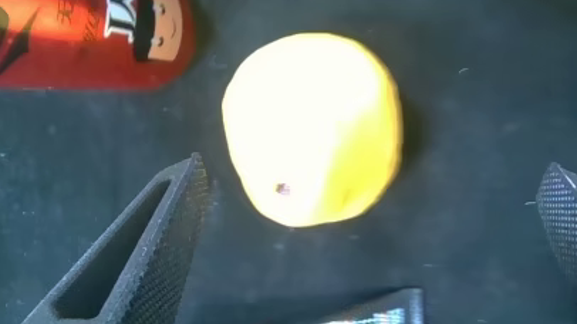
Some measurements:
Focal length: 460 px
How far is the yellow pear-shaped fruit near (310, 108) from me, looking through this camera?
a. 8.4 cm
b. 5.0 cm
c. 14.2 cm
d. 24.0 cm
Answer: c
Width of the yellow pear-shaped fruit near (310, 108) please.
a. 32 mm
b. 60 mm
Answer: b
